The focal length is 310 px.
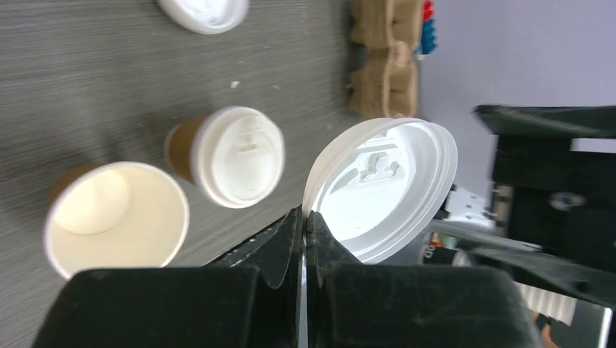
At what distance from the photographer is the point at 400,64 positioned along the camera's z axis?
0.482 metres

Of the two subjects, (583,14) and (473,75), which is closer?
(583,14)

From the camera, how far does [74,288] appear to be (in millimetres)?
33

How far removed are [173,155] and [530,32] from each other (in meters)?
0.682

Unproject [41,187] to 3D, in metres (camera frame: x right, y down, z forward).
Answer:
(-0.211, 0.009, 0.245)

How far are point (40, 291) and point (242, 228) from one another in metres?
0.203

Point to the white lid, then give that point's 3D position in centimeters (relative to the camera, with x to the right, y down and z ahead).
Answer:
(385, 184), at (4.4, 0.5, 17.6)

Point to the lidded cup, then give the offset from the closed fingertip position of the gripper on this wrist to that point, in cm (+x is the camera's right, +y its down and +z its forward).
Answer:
(240,156), offset (-5.4, -3.4, 11.3)

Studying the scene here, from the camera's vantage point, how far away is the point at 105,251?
0.814 feet

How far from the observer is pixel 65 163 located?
0.255 metres

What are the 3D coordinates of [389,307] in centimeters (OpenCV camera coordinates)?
(0.8, 1.3, 3.1)

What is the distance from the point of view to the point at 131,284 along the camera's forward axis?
0.033 meters

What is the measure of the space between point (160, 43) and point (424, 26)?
1.672 feet

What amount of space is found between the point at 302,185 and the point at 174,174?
20.1 cm

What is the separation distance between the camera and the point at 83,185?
0.853 ft

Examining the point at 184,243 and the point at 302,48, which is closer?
the point at 184,243

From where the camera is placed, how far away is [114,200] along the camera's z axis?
0.278 meters

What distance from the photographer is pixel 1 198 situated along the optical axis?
0.230m

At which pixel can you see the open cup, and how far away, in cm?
(117,217), 28.3 cm

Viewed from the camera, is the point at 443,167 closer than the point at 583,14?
Yes
